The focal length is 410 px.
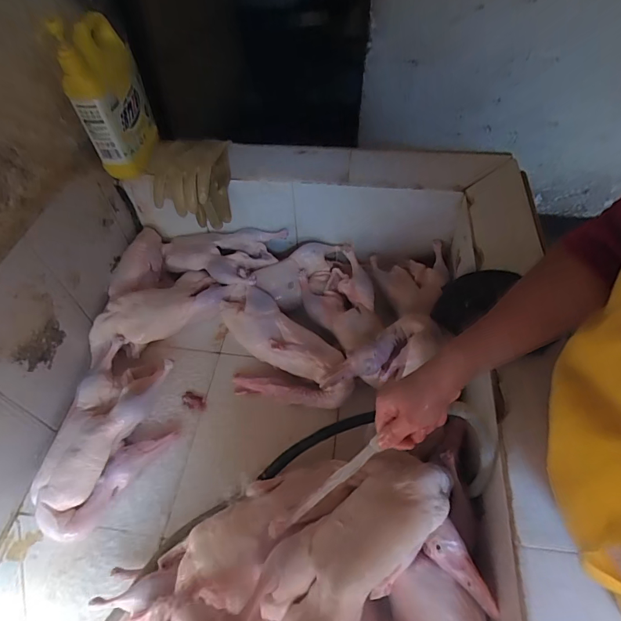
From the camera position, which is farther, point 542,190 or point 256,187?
point 542,190

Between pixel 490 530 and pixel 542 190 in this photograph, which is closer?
pixel 490 530

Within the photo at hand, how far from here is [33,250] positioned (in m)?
0.64

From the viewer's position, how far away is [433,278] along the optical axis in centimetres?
82.0

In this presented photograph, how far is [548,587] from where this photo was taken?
39.4 cm

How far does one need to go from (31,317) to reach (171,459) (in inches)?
12.82

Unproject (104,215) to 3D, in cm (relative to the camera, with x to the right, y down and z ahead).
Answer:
(-39.7, -18.3, 79.5)

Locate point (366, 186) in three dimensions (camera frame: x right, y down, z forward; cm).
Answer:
(10.5, -23.3, 77.6)

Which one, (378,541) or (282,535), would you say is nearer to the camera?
(378,541)

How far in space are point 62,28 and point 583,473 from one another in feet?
2.55

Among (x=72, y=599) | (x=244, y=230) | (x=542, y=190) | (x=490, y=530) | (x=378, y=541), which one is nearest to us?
(x=378, y=541)

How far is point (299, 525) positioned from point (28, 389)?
488 millimetres

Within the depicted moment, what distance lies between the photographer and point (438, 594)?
1.490 ft

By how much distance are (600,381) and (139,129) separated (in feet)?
2.55

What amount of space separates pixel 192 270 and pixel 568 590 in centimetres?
76.6

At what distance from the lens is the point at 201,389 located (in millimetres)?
779

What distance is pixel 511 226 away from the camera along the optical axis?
0.68m

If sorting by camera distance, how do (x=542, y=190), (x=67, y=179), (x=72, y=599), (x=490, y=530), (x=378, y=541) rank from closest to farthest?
(x=378, y=541)
(x=490, y=530)
(x=72, y=599)
(x=67, y=179)
(x=542, y=190)

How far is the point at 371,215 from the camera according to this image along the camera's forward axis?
845mm

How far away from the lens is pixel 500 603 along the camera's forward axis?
0.45 m

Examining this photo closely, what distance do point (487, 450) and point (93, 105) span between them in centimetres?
74.4

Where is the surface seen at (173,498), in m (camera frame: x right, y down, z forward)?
(-0.228, 0.312, 0.686)

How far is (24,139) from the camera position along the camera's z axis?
0.61 meters
